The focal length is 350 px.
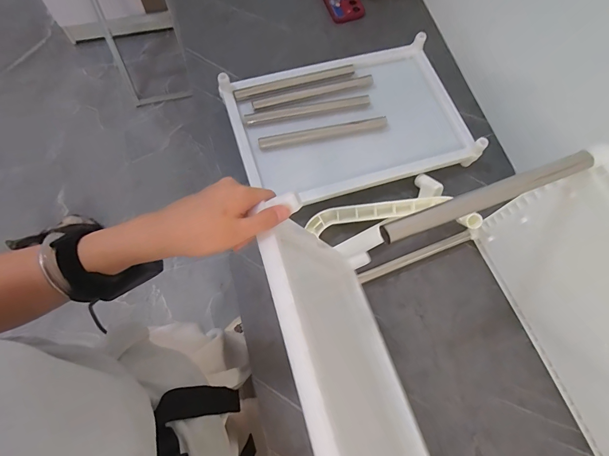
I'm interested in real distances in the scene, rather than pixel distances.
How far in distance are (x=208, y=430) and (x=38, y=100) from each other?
171.7cm

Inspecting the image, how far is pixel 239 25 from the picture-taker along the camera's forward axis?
31.85 inches

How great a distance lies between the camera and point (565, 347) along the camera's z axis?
56.0 centimetres

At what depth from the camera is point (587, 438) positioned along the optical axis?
0.57 m

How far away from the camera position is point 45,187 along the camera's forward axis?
1.48 meters

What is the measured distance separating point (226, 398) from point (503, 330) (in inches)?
18.67

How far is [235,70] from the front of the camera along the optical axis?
0.80 meters

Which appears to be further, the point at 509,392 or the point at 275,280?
the point at 509,392

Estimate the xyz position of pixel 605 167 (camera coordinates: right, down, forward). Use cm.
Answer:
(33.9, -6.8, 39.8)

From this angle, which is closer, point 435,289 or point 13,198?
point 435,289

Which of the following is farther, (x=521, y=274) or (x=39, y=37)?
(x=39, y=37)

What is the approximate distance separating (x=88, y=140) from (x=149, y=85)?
13.79 inches

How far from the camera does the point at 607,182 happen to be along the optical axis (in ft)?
1.32

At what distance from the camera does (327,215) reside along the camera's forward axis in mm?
635

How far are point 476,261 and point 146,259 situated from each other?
56.4cm

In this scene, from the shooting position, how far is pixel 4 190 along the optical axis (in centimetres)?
144.9

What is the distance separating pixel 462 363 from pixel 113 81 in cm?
171.2

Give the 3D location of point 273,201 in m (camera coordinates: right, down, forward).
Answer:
(-0.029, -0.026, 0.338)

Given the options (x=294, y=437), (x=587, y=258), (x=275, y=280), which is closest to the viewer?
(x=275, y=280)

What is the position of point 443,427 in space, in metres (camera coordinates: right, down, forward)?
(0.223, 0.321, 0.568)

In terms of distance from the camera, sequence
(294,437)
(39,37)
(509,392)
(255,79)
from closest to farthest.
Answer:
(294,437)
(509,392)
(255,79)
(39,37)

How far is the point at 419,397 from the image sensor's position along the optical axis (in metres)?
0.58

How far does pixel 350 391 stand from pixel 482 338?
0.29 meters
